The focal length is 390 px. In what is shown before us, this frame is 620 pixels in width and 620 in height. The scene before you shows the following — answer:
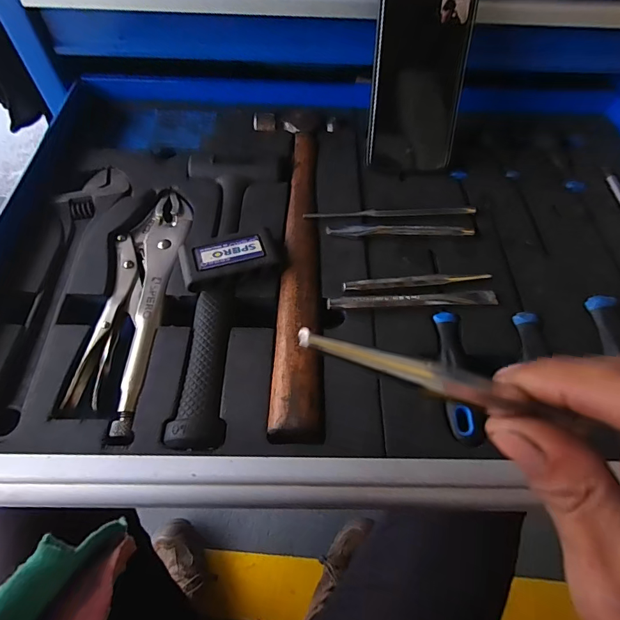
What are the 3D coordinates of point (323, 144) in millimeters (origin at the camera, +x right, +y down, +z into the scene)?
(13, -168, 401)

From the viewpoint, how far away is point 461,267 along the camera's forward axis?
0.322 meters

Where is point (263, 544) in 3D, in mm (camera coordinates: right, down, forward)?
(-92, 467, 783)

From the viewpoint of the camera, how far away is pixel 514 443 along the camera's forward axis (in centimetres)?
12.5

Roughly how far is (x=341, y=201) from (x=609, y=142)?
0.966 ft

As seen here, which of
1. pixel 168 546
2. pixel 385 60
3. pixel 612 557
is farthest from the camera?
pixel 168 546

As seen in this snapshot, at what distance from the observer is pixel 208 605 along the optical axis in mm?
729

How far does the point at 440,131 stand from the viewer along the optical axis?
1.196 feet

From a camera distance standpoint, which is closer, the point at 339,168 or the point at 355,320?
the point at 355,320

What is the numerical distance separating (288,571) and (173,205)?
71.8 cm

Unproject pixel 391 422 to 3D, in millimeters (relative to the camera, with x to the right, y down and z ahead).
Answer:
(52, 72, 253)

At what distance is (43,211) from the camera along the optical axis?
13.32 inches

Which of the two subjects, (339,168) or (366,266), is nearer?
(366,266)

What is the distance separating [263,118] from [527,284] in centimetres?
30.3

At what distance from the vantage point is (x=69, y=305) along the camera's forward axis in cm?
29.5

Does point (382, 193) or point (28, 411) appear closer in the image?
point (28, 411)

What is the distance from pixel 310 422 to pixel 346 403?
29 millimetres

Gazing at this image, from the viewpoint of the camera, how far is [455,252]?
0.330 m

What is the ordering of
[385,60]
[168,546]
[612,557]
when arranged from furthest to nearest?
[168,546]
[385,60]
[612,557]

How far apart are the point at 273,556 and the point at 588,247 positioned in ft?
2.463

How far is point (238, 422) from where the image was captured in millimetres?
251

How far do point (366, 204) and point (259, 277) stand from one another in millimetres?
124

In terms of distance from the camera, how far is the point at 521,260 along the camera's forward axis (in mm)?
326
